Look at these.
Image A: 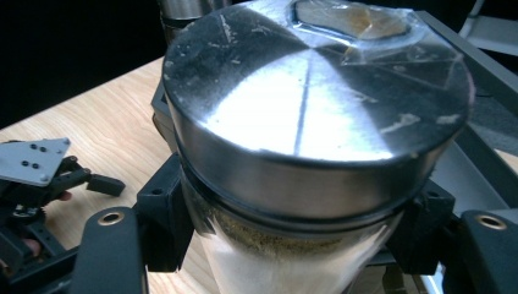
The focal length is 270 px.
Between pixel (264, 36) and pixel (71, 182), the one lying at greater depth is pixel (71, 182).
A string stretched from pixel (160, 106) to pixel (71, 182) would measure 15.8 centimeters.
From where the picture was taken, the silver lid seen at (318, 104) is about 5.0 centimeters away.
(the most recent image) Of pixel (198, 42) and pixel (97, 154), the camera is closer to pixel (198, 42).
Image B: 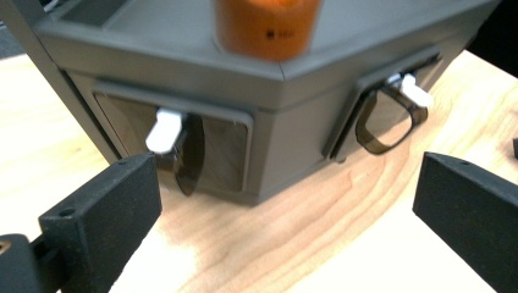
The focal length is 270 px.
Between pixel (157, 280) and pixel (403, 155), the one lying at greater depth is pixel (403, 155).
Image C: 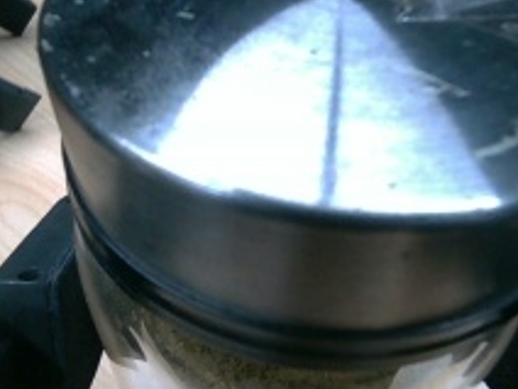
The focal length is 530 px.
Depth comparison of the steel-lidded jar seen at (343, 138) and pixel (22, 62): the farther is pixel (22, 62).
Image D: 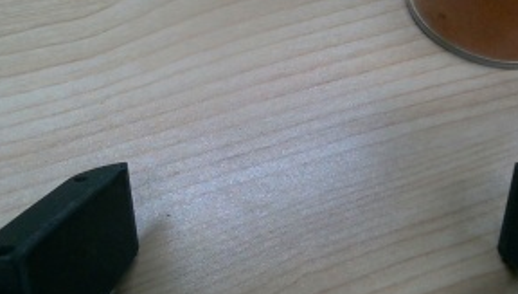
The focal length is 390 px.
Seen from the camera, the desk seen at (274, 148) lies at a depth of 9.1 centimeters.
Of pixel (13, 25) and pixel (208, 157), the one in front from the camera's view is pixel (208, 157).
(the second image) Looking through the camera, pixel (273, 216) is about 23.7 centimeters away.
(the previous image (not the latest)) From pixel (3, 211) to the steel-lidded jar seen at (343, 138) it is 20.3 centimeters.
